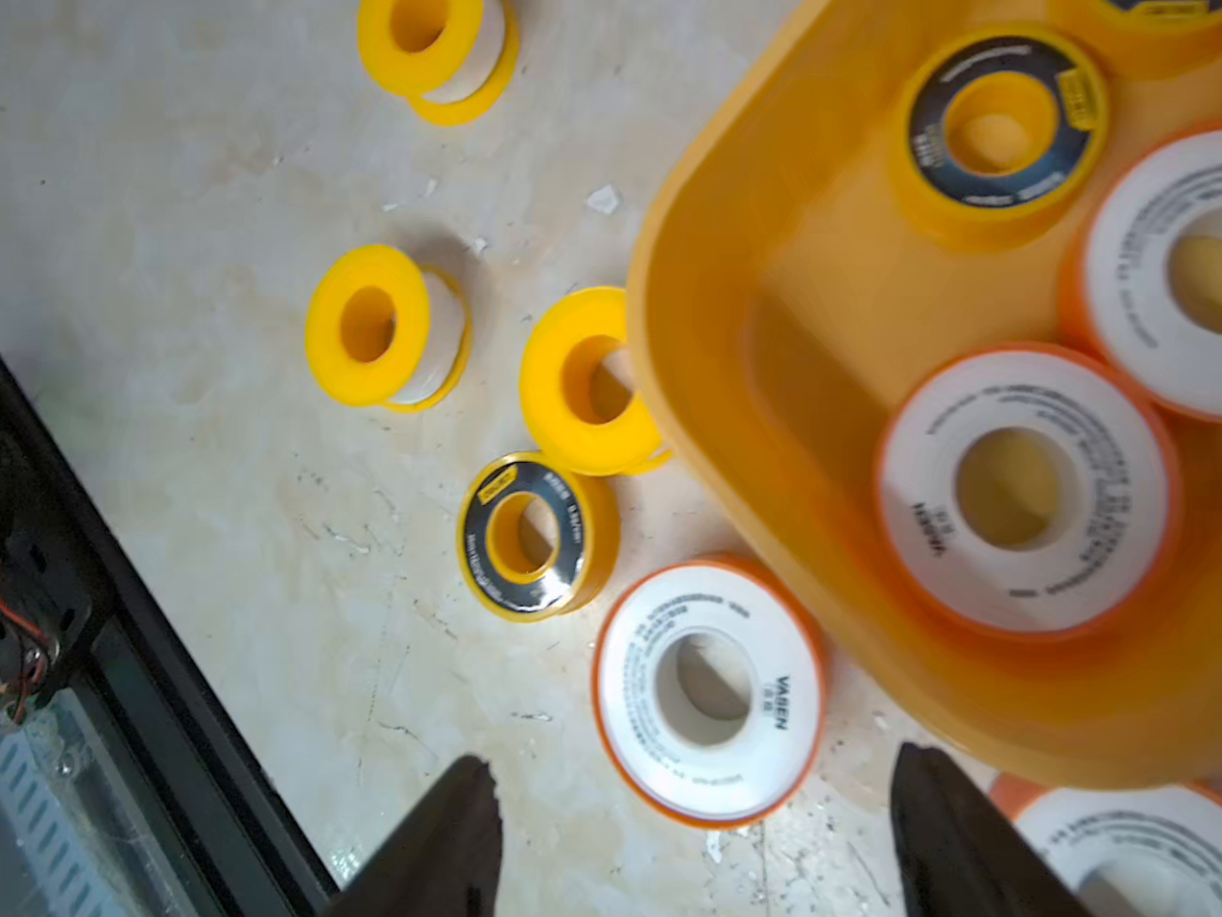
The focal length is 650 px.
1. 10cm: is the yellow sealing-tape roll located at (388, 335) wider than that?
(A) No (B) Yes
A
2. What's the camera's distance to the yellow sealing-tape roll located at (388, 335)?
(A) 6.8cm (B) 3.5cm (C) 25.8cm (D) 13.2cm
C
